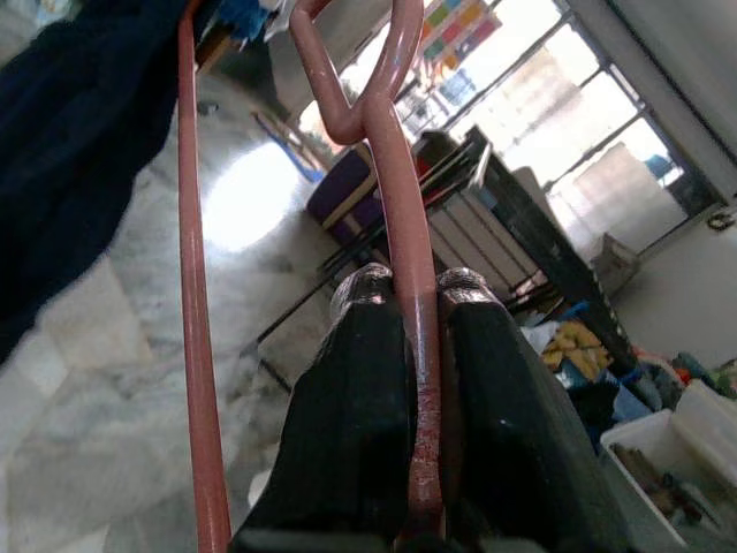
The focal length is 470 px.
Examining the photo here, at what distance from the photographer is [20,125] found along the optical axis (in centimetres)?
25.6

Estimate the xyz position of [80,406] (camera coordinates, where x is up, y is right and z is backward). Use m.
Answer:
(-0.263, -0.559, -0.899)

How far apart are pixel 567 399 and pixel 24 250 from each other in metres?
0.30

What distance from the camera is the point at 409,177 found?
0.10 meters

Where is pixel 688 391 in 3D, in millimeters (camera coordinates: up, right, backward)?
(-300, 793, -1151)

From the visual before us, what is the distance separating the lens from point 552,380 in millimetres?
65

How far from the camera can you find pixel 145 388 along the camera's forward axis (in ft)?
3.39

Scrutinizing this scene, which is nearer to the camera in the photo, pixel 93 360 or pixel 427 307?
pixel 427 307

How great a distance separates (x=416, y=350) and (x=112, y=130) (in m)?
0.26

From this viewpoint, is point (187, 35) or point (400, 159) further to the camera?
point (187, 35)

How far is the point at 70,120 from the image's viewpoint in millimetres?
259

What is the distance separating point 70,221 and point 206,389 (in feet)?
0.63

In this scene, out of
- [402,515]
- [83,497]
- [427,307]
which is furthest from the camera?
[83,497]

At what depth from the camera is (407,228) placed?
3.63 inches

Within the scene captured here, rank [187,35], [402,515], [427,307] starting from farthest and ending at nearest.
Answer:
1. [187,35]
2. [427,307]
3. [402,515]

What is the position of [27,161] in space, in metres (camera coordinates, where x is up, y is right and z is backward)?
(0.059, -0.187, -0.254)

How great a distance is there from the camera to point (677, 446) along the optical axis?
45.73 inches

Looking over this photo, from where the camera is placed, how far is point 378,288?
88 millimetres

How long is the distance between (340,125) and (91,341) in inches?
42.79

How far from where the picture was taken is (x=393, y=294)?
0.09m

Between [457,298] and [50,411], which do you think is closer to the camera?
[457,298]
